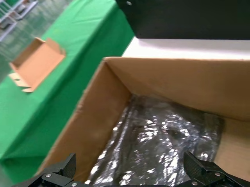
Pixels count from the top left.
> By how much does the camera's distance to point <72, 53> exceed its distance to point <14, 139>?
Around 6.0 inches
> Say which is more distant from the camera: the packaging seen at <156, 144> or point <35, 71>.
Point <35, 71>
> Checking: how far is point <82, 25> from my camera right now?
Around 35.0 inches
> How far away does point <9, 81> sit from the point where this was shot?
Around 37.6 inches
> What's the distance from my viewpoint to point <116, 69>?
Around 12.4 inches
> What's the depth to point <238, 53>?
Around 13.8 inches
